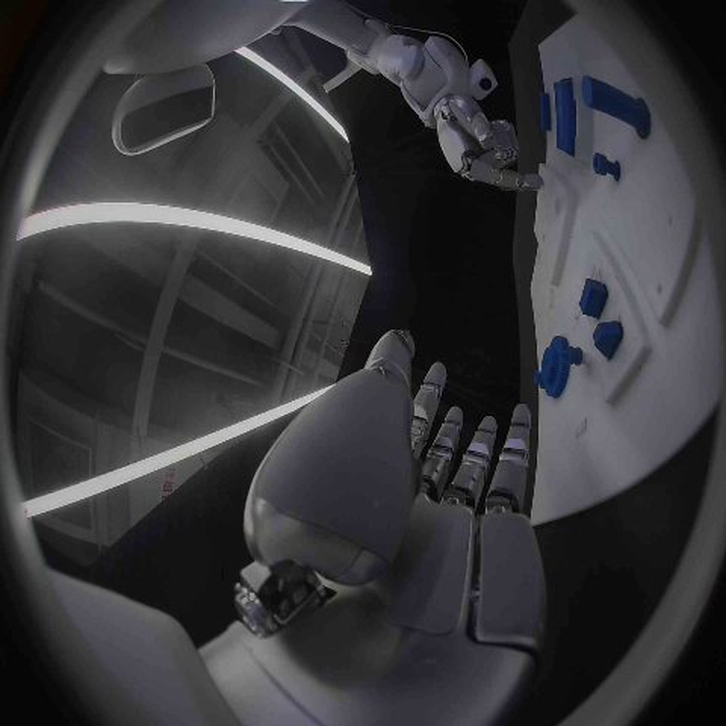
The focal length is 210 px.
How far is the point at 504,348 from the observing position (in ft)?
3.30

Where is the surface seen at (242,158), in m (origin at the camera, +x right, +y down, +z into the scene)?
(-1.415, -1.898, 1.648)

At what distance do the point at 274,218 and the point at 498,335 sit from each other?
8.389 ft

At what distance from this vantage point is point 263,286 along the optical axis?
6.978 feet

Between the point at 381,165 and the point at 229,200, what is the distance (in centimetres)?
174.4

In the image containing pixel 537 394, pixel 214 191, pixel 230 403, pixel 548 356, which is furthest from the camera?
pixel 230 403

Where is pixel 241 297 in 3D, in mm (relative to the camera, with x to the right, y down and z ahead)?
(-1359, -586, 1955)

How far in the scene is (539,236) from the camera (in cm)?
24.2

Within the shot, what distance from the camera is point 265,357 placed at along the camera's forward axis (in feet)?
7.61

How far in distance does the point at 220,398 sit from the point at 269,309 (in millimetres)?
1040

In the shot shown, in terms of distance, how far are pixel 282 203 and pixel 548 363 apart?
2.87 meters

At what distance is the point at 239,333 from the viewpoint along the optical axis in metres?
2.04

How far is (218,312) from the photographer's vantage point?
176.1 centimetres

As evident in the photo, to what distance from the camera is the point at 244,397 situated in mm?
2265

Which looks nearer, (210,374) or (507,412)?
(507,412)

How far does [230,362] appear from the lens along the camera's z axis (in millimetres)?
2011

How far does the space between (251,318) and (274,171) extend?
151.8 cm

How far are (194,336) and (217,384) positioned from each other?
0.53 metres

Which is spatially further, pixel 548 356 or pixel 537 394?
pixel 537 394

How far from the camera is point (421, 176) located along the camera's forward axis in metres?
1.04

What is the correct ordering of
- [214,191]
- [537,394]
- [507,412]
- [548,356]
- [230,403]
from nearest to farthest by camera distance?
[548,356] → [537,394] → [507,412] → [214,191] → [230,403]

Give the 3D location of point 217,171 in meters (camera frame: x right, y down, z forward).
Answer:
(-1.607, -1.665, 1.490)

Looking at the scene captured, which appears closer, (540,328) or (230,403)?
(540,328)
